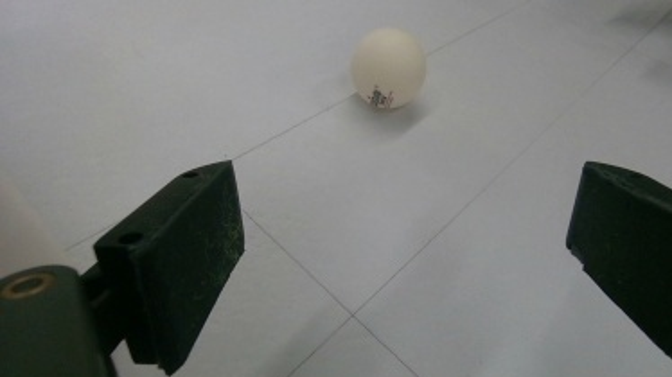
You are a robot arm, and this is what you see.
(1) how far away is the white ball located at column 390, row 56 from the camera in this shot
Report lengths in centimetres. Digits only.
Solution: 18.6
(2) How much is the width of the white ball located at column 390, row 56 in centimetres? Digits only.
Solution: 3.7
